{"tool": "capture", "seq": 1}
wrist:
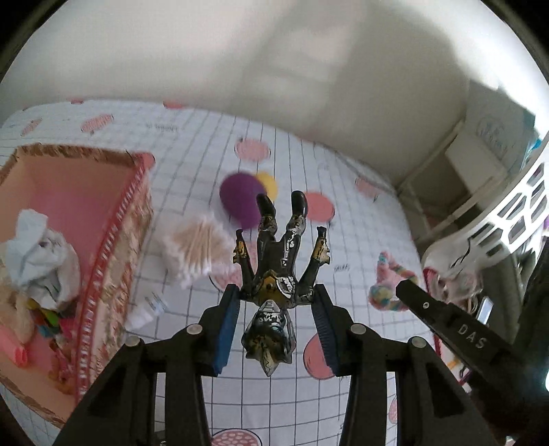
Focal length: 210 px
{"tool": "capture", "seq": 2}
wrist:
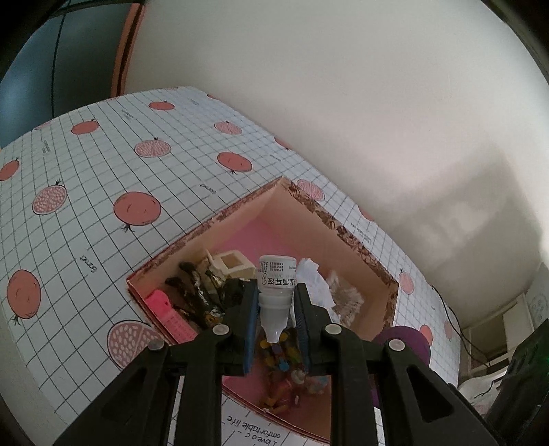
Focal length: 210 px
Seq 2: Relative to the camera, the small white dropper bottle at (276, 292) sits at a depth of 4.7 inches.
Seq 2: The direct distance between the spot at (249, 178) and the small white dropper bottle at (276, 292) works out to 12.1 inches.
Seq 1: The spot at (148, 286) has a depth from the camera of 7.3 inches.
